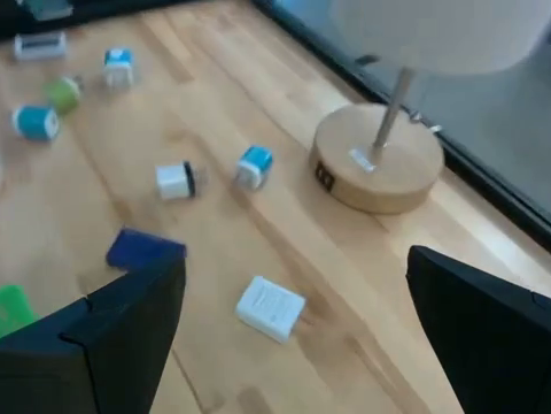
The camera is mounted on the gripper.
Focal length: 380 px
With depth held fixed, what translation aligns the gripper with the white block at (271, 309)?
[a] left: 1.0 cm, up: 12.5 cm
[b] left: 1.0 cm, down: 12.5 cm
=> b
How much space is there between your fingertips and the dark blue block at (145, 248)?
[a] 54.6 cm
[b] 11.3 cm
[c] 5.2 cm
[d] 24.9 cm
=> d
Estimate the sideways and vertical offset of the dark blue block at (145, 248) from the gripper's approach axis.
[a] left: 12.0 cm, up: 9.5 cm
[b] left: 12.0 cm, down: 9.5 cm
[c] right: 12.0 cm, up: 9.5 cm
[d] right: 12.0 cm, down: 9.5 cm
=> b
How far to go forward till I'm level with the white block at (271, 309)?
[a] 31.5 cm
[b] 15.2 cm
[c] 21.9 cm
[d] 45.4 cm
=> b
